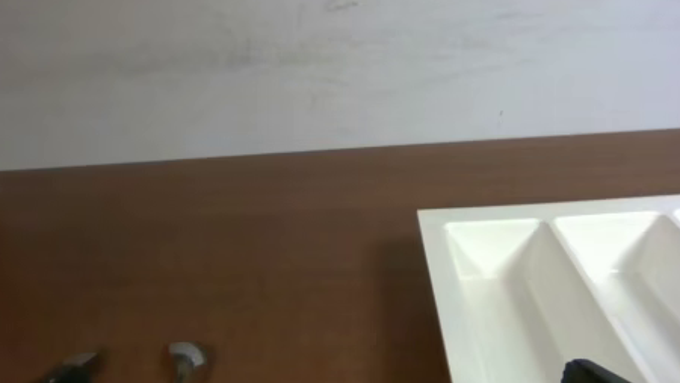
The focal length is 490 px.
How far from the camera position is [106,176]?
1.994 feet

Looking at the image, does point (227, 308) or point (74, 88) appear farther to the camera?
point (74, 88)

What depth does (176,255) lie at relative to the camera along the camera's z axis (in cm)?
44.3

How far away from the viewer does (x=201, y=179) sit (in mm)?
581

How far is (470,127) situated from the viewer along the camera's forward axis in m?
0.605

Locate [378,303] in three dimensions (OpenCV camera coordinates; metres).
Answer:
(0.029, 0.084, 0.365)

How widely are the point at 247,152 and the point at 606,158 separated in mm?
419

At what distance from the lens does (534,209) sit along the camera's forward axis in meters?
0.371

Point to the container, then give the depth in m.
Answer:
(510, 267), 0.376 m

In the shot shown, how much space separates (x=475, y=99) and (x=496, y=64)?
4.5 centimetres

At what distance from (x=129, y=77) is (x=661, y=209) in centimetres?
55.8

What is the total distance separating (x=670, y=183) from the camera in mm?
480

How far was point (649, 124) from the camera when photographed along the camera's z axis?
1.952 feet

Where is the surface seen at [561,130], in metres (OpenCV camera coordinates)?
(0.269, -0.073, 0.603)

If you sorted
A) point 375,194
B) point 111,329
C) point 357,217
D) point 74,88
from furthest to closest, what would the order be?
point 74,88 > point 375,194 > point 357,217 > point 111,329

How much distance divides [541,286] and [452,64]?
1.011 ft

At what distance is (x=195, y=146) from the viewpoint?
0.624 m

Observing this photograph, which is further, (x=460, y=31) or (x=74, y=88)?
(x=74, y=88)
